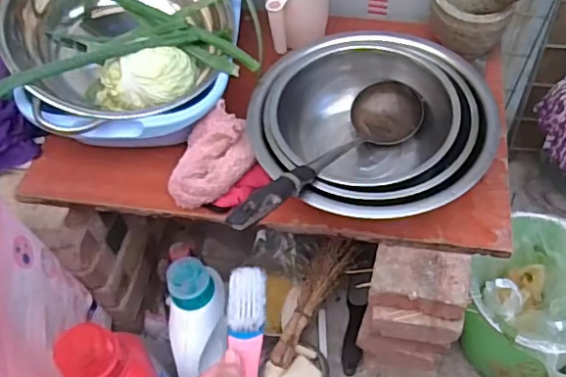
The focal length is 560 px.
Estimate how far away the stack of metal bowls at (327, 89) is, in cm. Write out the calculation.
Endpoints: (246, 124), (502, 126)
Real size ≈ 31.6 cm
Size in the image = sqrt((502 - 246)^2 + (126 - 124)^2) = 256 px
Depth = focal length * real size / size in the image = 560 * 31.6 / 256 = 69.1 cm
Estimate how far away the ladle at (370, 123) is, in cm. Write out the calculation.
Endpoints: (225, 218), (424, 107)
Real size ≈ 25.9 cm
Size in the image = sqrt((424 - 225)^2 + (218 - 107)^2) = 228 px
Depth = focal length * real size / size in the image = 560 * 25.9 / 228 = 63.6 cm
